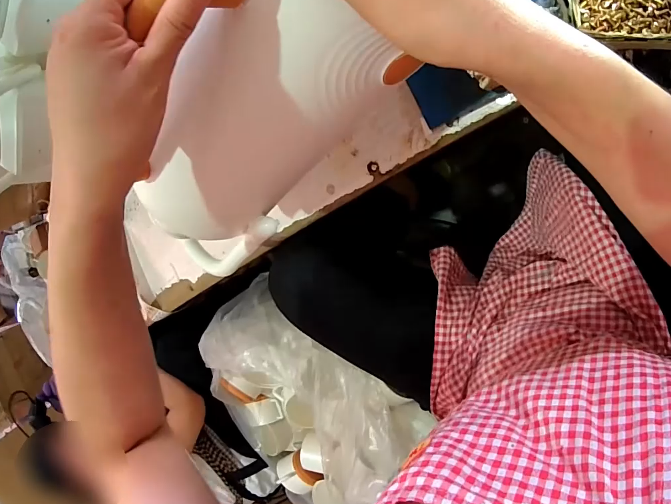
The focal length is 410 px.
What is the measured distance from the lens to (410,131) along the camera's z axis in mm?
411

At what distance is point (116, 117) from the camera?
0.162 m

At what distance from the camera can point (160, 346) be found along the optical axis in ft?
3.366

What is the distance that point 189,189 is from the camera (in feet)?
0.981

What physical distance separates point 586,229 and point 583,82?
0.308 meters

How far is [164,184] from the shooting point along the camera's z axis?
0.305m

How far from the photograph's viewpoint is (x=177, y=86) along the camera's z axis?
0.781 feet

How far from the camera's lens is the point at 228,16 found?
0.203 m

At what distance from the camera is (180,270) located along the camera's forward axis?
2.544 ft

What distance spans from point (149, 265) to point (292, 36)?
79.8cm

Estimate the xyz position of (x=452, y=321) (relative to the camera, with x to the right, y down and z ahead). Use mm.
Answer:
(145, 87, 494)

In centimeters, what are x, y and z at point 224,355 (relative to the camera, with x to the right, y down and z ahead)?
(-20.7, 18.8, 71.8)

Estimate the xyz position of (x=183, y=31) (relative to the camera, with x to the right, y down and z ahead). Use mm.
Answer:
(-77, -103, 167)

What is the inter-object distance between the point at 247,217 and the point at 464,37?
253mm

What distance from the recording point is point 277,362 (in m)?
0.650
